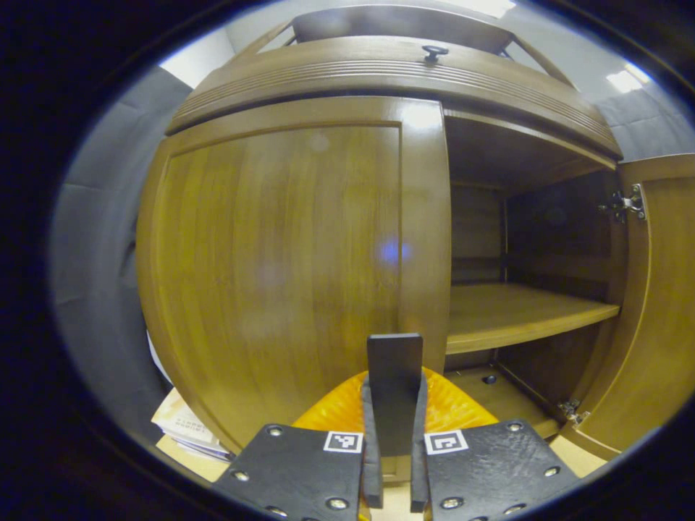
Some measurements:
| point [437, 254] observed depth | 0.137 m |
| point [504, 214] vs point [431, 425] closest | point [431, 425] |
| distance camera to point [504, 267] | 0.462 m |
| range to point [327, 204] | 0.146 m |
